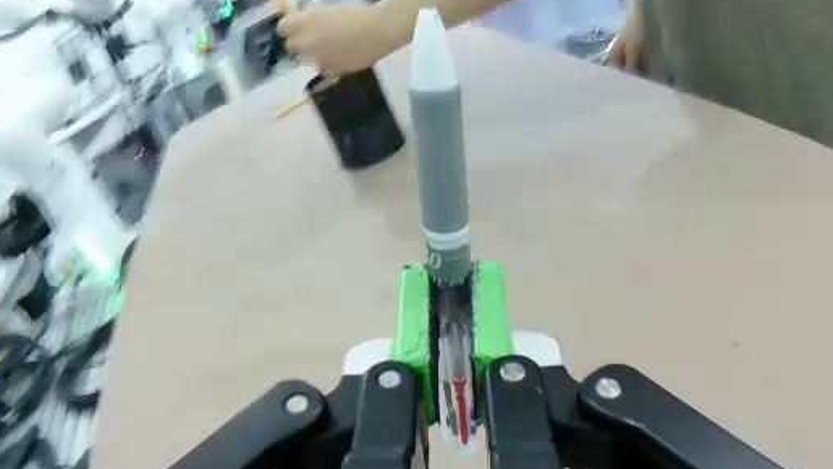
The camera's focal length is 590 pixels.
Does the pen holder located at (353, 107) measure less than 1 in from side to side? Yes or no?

No

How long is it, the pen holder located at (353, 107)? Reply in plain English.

I make the pen holder located at (353, 107) about 3.8 in.

